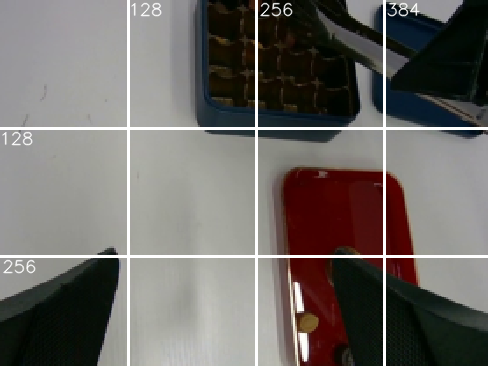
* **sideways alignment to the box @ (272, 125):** right by 5.0 cm
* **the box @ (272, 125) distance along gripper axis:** 24.7 cm
